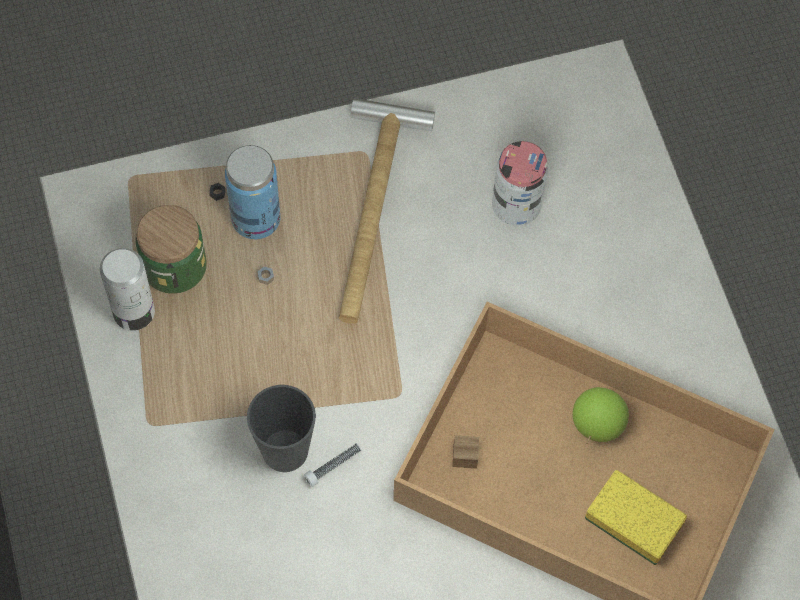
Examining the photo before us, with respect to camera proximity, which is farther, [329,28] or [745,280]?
[329,28]

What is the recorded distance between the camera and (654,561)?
214.0cm

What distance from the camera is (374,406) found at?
7.335ft

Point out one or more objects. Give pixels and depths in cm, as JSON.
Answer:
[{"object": "jar", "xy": [519, 183], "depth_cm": 224.6}, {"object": "hammer", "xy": [376, 191], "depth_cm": 233.7}]

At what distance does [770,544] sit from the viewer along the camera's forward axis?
2167mm

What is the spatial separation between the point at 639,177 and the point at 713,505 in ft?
1.515

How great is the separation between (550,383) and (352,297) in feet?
0.891

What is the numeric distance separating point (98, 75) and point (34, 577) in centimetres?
101.7

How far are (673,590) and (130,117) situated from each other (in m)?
1.738

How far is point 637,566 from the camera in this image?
7.052 feet

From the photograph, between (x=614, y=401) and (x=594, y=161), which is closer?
(x=614, y=401)

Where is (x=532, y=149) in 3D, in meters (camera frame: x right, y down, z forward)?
(0.167, -0.189, 2.261)

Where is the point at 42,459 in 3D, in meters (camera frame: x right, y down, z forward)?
(-0.633, 0.282, 3.179)

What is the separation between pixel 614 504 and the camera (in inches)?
84.73

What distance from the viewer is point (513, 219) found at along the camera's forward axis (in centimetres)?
232.7

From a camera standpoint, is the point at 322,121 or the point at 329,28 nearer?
the point at 322,121

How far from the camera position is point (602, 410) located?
2162 mm

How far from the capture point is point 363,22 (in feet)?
11.770
